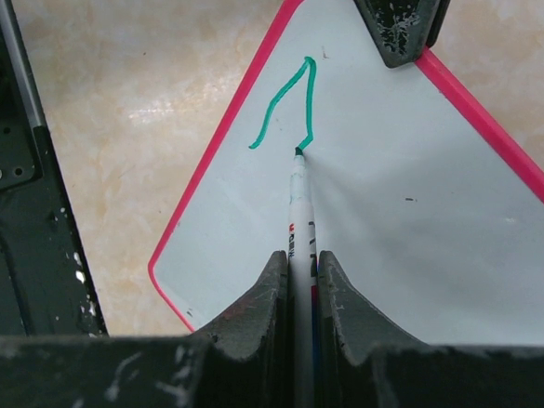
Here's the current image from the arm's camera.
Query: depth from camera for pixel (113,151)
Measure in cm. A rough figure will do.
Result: Measured from the camera, pixel (113,151) is 39 cm away.
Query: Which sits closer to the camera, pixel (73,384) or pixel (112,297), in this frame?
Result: For pixel (73,384) versus pixel (112,297), closer to the camera is pixel (73,384).
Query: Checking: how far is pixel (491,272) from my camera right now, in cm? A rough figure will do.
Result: As far as I can tell, pixel (491,272) is 15 cm from the camera.
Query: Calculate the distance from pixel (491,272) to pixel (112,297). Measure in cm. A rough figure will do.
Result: Measured point to point, pixel (491,272) and pixel (112,297) are 34 cm apart.
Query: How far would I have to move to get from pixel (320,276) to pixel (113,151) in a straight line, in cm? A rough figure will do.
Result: The direct distance between pixel (320,276) and pixel (113,151) works out to 33 cm.
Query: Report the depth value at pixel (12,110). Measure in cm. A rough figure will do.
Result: The depth of pixel (12,110) is 39 cm.
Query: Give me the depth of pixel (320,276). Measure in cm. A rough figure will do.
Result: Along the camera's viewing axis, pixel (320,276) is 11 cm out.
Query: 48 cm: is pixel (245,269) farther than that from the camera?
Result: No
